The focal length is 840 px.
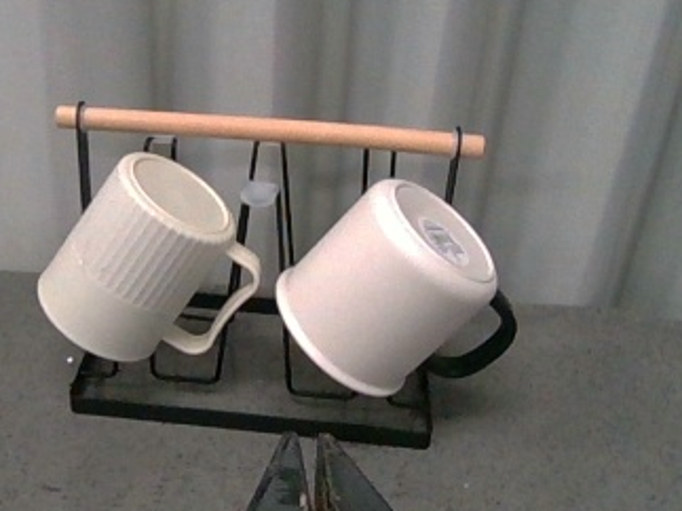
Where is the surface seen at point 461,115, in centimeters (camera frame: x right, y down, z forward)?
(8.5, -10.1, 62.7)

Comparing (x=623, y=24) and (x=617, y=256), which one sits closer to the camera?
(x=623, y=24)

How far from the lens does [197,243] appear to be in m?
0.441

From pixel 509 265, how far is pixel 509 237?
2.4cm

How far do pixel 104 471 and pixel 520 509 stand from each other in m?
0.238

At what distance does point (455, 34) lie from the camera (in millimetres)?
587

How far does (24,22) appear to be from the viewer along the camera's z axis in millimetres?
554

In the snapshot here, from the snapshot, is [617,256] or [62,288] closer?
[62,288]

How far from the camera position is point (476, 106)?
639 millimetres

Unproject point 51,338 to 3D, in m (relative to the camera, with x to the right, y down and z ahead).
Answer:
(-0.208, 0.060, 0.584)

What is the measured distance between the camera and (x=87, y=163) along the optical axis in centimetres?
50.8

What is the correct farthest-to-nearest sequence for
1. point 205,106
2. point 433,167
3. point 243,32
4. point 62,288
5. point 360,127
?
point 205,106, point 243,32, point 433,167, point 360,127, point 62,288

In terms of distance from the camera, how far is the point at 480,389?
0.586m

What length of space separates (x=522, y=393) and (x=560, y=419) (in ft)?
0.103

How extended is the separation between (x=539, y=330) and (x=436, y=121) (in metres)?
0.178

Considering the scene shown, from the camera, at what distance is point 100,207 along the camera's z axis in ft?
1.465

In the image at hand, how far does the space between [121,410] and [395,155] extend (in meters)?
0.233

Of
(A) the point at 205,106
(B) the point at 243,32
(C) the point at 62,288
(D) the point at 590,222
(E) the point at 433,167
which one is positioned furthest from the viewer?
(D) the point at 590,222

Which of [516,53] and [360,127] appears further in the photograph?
[516,53]

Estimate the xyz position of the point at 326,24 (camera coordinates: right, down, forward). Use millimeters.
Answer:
(-12, -167, 614)

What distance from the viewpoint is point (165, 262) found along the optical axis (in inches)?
17.38

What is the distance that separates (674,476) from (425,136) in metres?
0.252

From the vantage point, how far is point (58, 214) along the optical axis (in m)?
0.635
